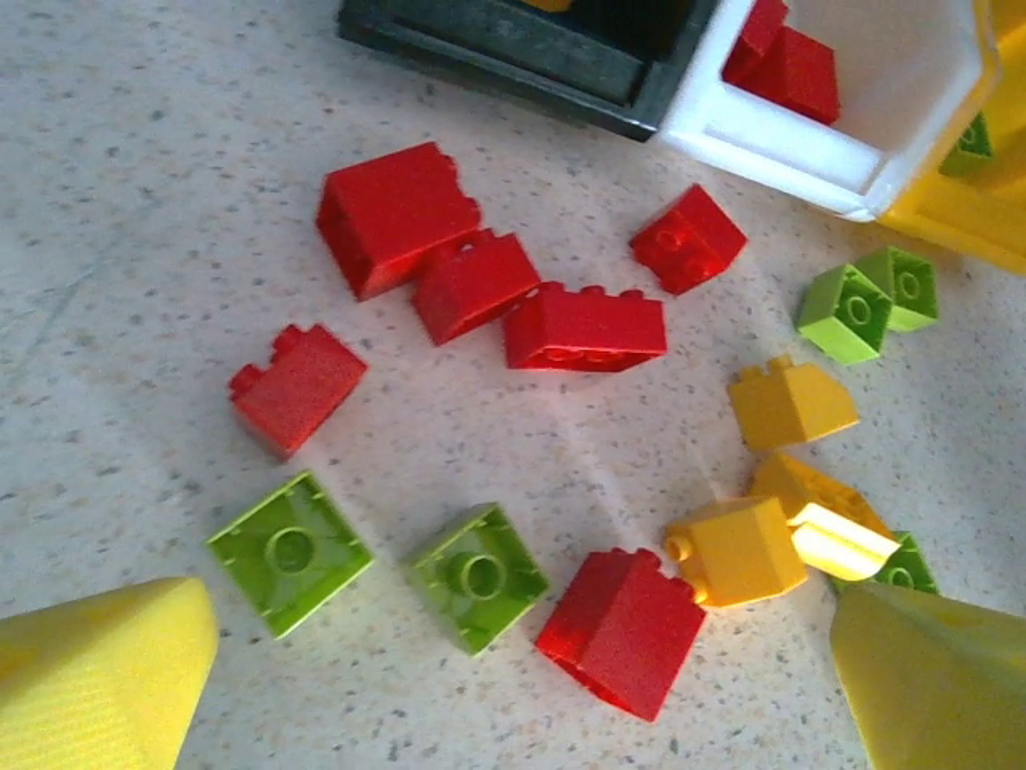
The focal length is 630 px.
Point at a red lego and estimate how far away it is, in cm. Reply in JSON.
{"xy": [621, 629], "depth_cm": 18.6}
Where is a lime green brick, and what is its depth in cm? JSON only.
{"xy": [842, 316], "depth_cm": 27.3}
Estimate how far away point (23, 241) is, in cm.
17.4
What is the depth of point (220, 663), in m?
0.170
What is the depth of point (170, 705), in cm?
8.4
